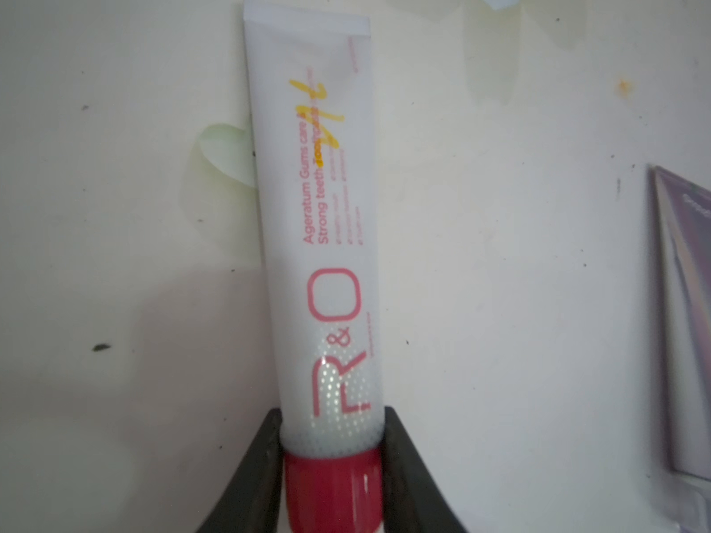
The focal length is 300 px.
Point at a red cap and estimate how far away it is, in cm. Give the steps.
Location: (333, 489)
Opposite edges: (286, 495), (382, 488)
Size in pixels = √((382 − 286)² + (495 − 488)²) = 96 px
Real size ≈ 2.5 cm
Depth = focal length × real size ÷ size in pixels = 300 × 2.5 ÷ 96 = 7.8 cm
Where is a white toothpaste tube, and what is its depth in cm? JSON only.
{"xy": [321, 220], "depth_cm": 8.8}
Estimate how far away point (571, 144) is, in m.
0.145
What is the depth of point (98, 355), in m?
0.089
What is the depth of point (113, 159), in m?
0.098
